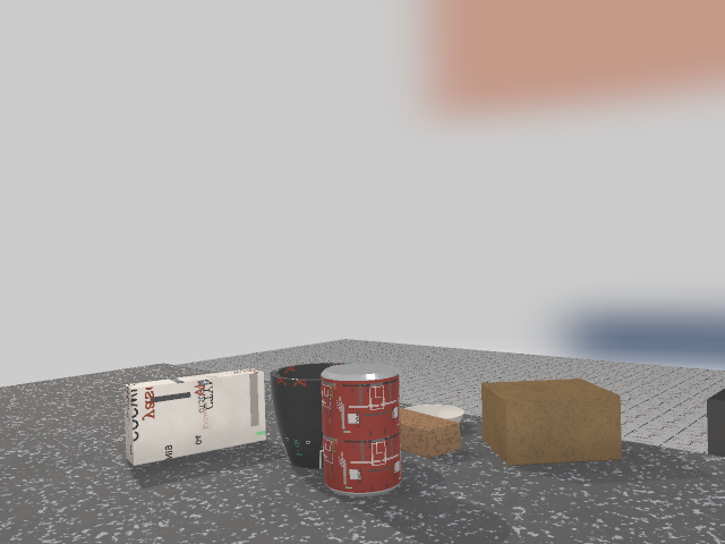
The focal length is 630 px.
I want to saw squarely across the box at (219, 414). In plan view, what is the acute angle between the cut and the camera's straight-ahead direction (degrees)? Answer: 34
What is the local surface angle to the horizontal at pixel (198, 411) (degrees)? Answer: 90
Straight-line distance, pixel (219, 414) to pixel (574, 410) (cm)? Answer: 39
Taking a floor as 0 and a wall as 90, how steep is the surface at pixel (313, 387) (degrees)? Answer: 89
